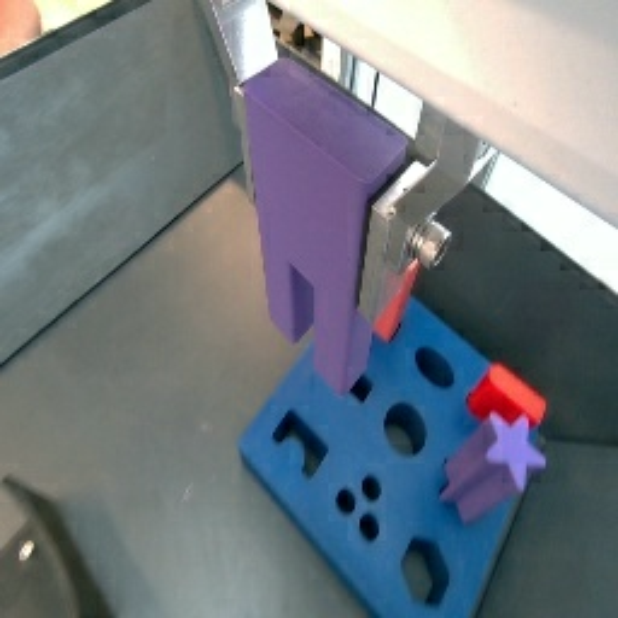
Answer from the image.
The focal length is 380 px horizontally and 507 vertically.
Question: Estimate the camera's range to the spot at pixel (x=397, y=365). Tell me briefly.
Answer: 411 millimetres, roughly.

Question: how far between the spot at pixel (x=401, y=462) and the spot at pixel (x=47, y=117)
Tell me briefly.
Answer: Estimated: 519 millimetres.

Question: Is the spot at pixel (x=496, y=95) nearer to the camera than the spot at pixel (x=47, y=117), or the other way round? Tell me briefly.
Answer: Should be the spot at pixel (x=496, y=95).

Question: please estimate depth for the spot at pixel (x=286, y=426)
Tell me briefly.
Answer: Roughly 406 millimetres.

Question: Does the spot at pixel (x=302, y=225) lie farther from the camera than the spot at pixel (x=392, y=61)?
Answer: yes

